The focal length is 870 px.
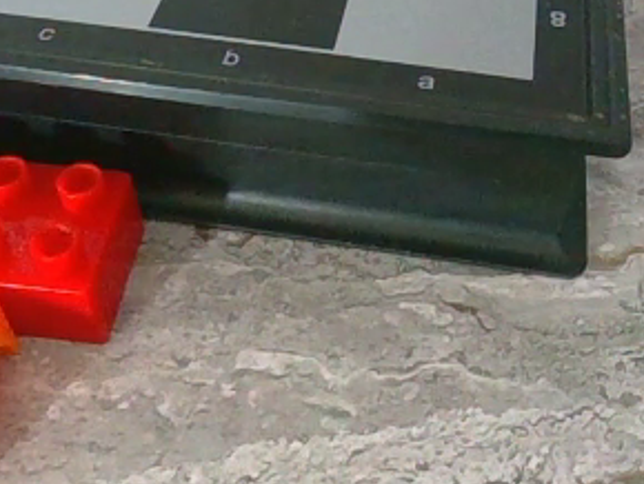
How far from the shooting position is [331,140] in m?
0.178

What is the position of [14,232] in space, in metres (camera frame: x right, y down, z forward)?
(-0.061, -0.002, 0.175)

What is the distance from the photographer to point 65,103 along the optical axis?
0.182 metres

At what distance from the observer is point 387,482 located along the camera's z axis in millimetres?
162

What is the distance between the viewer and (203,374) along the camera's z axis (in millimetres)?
177

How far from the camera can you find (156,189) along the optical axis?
19.6 centimetres

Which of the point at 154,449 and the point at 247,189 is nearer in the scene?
the point at 154,449

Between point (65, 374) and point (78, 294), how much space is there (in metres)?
0.020

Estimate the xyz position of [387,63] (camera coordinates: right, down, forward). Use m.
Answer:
(0.013, -0.036, 0.174)

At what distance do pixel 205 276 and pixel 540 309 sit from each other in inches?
2.87

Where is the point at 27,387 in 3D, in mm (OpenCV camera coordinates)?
(-58, 29, 175)

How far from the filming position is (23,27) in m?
0.181

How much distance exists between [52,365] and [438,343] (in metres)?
0.079

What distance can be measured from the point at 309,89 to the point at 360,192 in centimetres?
2.8

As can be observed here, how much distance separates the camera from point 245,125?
0.179 m

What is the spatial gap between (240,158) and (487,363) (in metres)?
0.067

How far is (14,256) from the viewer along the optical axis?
0.560ft

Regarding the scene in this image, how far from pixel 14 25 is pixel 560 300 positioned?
130mm

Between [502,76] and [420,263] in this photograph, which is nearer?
[502,76]

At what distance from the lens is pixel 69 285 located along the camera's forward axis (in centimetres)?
16.7
